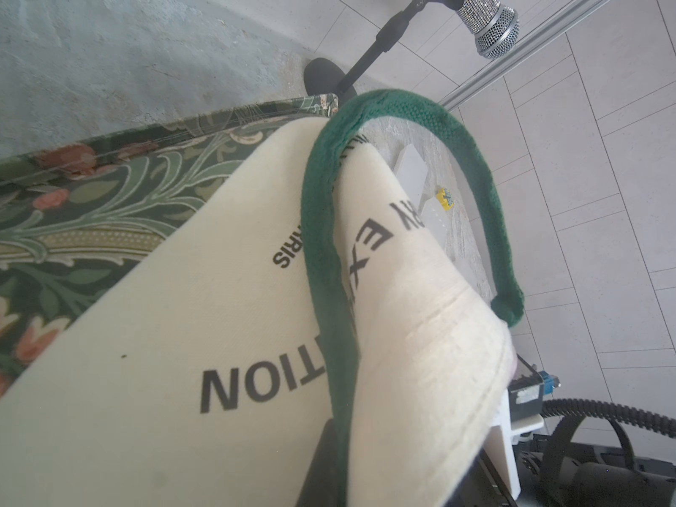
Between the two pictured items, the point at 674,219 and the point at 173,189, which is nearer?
the point at 173,189

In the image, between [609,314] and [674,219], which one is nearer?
[674,219]

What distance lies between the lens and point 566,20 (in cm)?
59.5

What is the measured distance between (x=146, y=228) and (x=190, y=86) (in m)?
0.246

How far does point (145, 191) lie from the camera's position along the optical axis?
154mm

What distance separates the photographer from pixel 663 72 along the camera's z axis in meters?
0.532

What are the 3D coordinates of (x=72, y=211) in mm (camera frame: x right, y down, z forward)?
(-135, -20, 152)

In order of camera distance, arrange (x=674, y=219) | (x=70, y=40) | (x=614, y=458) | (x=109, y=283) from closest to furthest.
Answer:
(x=109, y=283) < (x=614, y=458) < (x=70, y=40) < (x=674, y=219)

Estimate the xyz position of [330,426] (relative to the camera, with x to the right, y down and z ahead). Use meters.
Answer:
(-0.002, 0.051, 0.086)

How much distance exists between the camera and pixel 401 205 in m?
0.101

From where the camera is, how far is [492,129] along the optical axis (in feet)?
2.546

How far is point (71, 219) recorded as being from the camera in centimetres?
14.9

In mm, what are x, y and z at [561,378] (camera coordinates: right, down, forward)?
(635, 331, 752)

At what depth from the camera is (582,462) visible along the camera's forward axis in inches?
8.14

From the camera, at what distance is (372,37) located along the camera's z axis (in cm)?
51.9

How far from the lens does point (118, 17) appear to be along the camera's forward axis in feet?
0.955

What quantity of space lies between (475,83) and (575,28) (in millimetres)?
211

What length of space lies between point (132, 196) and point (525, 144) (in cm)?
85.8

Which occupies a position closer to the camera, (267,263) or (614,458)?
(267,263)

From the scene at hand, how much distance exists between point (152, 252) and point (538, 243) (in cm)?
87.3

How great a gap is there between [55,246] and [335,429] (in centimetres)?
15.3

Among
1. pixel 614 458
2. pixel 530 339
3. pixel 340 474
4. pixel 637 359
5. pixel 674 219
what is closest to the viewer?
pixel 340 474
